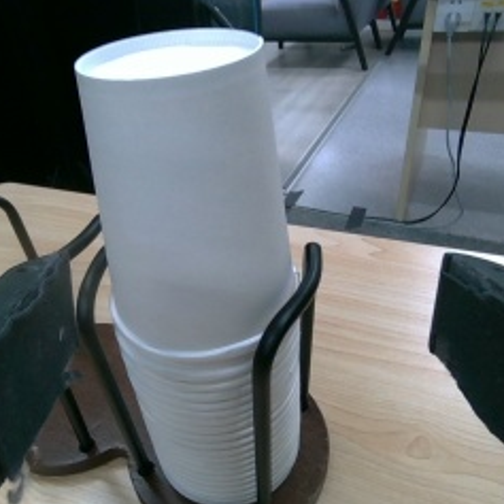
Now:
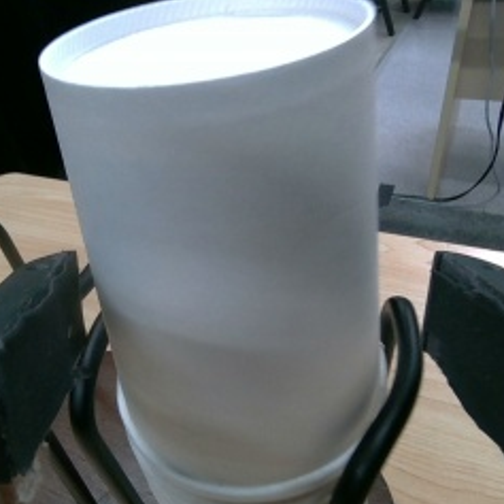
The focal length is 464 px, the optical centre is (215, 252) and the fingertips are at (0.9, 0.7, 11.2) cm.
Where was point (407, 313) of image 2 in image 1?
[315, 252]
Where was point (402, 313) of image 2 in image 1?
[313, 249]
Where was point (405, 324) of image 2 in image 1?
[312, 257]
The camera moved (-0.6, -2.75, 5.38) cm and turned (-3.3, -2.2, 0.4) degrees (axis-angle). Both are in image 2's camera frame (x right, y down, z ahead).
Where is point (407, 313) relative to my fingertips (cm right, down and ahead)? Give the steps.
Match in image 1: (315, 252)
Lens distortion: small
Without the rotation = (315, 252) rotated by (3.3, 2.2, -0.4) degrees = (334, 224)
Disparity in y = 224 - 313 = -89 px
Pixels from centre = 224 - 252 = -28 px
Depth = (focal length * move down - pixels from centre * move ahead) / disparity = (464 * (-2.75) - (-28) * 5.38) / (-89) = (-1276 - (-150.64)) / (-89) = -1125.36 / (-89) = 12.6 cm
Right of the camera = (x - centre x) * depth / focal length = (407 - 215) * 12.6 / 464 = 5.2 cm
Down from the camera = (y - centre y) * depth / focal length = (313 - 252) * 12.6 / 464 = 1.7 cm
Offset = (right, down, depth) - fingertips = (5.2, 1.7, 12.6) - (0.9, 0.7, 11.2) = (4.3, 1.0, 1.4) cm
If I closed now, would that point be between the fingertips? maybe
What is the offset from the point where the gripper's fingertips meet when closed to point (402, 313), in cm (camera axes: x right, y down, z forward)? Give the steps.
Match in image 1: (313, 249)
Lens distortion: small
Without the rotation = (313, 249) rotated by (3.3, 2.2, -0.4) degrees = (332, 221)
Disparity in y = 221 - 313 = -92 px
Pixels from centre = 221 - 252 = -31 px
Depth = (focal length * move down - pixels from centre * move ahead) / disparity = (464 * (-2.75) - (-31) * 5.38) / (-92) = (-1276 - (-166.78)) / (-92) = -1109.22 / (-92) = 12.1 cm
Right of the camera = (x - centre x) * depth / focal length = (402 - 215) * 12.1 / 464 = 4.9 cm
Down from the camera = (y - centre y) * depth / focal length = (313 - 252) * 12.1 / 464 = 1.6 cm
Offset = (right, down, depth) - fingertips = (4.9, 1.6, 12.1) - (0.9, 0.7, 11.2) = (4.0, 0.9, 0.9) cm
If I closed now, would that point be between the fingertips? maybe
